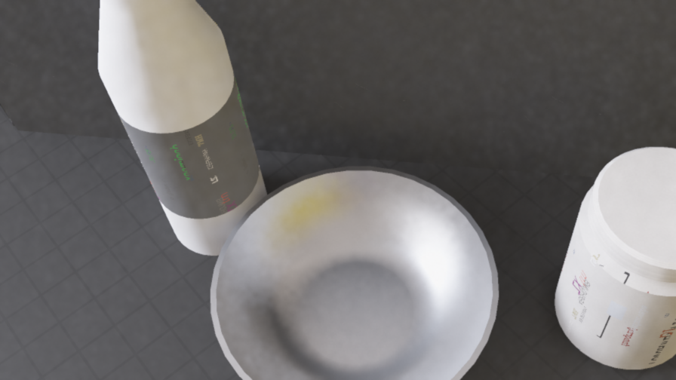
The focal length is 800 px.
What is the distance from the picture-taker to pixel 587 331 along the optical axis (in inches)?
15.57

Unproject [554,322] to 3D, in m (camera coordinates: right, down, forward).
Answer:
(0.116, 0.071, 0.430)

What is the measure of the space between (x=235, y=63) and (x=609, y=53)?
0.654 ft

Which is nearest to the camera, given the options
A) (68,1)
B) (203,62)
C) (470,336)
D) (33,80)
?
(203,62)

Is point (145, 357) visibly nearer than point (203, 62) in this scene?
No

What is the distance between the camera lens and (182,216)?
1.448 ft

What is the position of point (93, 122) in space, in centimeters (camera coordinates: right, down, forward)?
(-15.8, -4.4, 52.0)

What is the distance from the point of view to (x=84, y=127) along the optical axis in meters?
0.526

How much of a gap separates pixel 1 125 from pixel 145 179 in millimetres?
119

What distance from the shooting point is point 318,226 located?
0.461m

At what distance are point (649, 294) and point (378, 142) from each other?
0.643ft

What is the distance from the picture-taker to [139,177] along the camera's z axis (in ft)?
1.674

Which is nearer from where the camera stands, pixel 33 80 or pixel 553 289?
pixel 553 289

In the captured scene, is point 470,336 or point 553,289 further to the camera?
point 553,289

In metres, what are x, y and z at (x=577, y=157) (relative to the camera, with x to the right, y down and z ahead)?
(0.140, -0.019, 0.468)

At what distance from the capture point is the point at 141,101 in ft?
1.183

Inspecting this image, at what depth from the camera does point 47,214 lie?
0.500 metres

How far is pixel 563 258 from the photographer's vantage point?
452 millimetres

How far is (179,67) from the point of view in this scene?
35.4 centimetres

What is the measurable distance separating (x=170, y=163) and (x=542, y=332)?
0.703 ft

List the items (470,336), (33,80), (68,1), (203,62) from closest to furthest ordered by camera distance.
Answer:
(203,62) < (470,336) < (68,1) < (33,80)

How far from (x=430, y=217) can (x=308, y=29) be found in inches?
4.82

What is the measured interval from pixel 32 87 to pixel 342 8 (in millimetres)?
218
